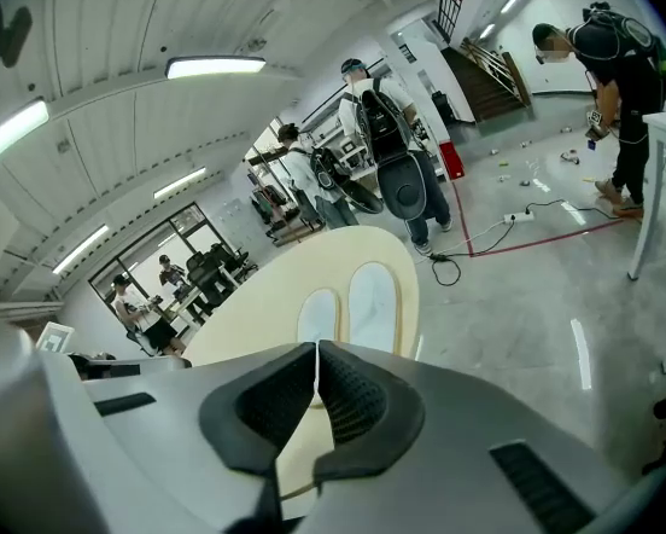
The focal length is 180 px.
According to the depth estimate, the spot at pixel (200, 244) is 4.40 metres from the camera.
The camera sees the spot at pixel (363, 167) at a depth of 3.01 metres.
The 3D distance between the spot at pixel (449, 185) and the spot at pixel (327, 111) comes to 2.29 metres.
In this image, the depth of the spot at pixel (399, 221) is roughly 2.24 metres.
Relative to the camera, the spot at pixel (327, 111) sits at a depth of 2.48 metres.
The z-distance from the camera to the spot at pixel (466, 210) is 1.59 metres.
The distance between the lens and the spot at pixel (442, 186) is 2.26 metres.
